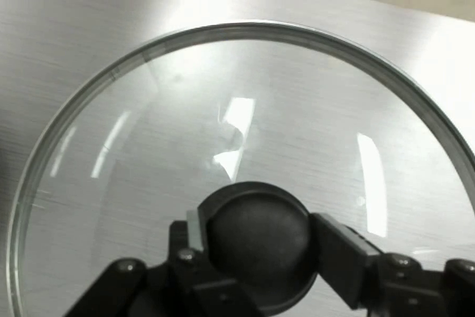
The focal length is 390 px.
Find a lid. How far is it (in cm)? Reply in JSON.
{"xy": [255, 101], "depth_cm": 37.8}
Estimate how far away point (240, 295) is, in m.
0.10
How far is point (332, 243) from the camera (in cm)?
14.6
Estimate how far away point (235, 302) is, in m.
0.10
